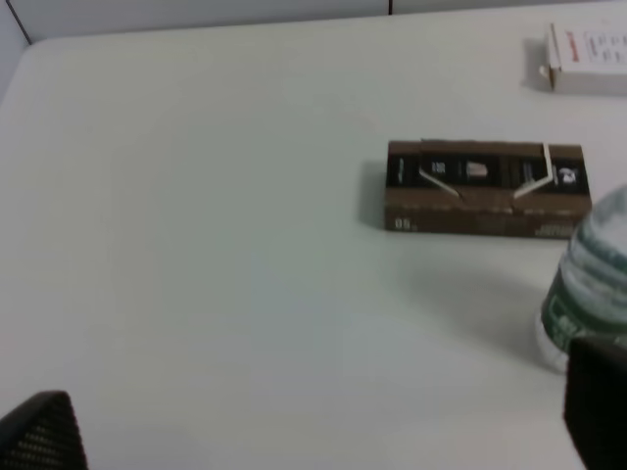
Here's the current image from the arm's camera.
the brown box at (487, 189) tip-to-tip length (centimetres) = 15.0
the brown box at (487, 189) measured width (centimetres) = 7.7
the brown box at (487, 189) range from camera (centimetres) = 45.4
